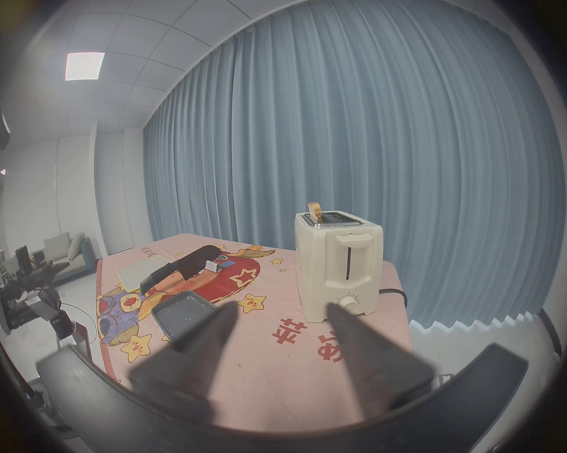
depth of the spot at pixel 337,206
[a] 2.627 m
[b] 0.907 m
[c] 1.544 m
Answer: b
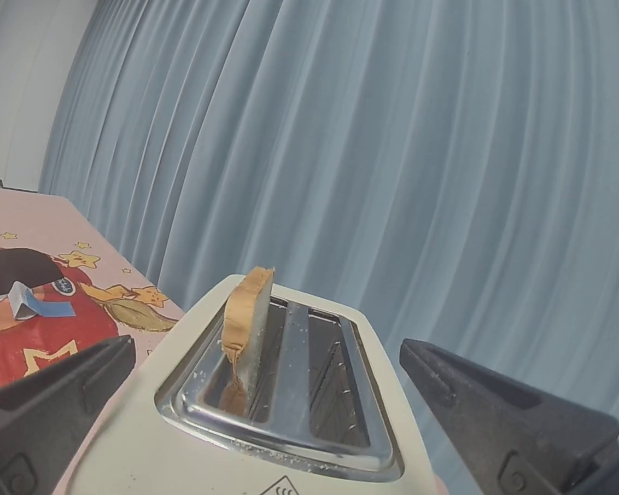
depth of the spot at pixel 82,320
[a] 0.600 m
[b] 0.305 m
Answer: b
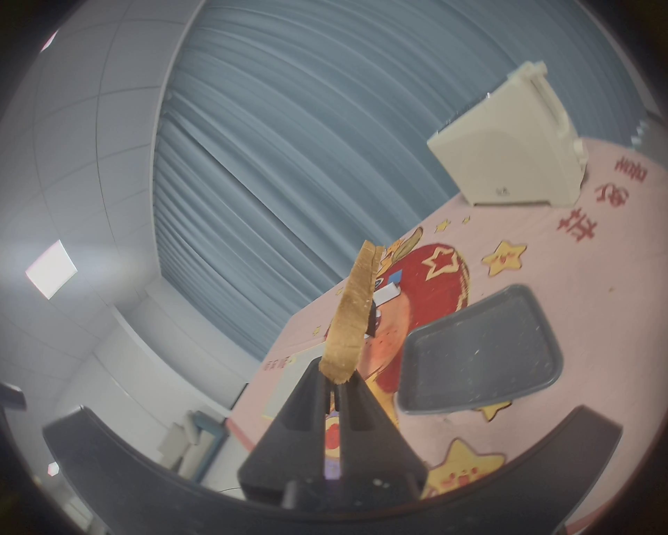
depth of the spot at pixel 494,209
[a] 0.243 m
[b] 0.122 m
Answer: a
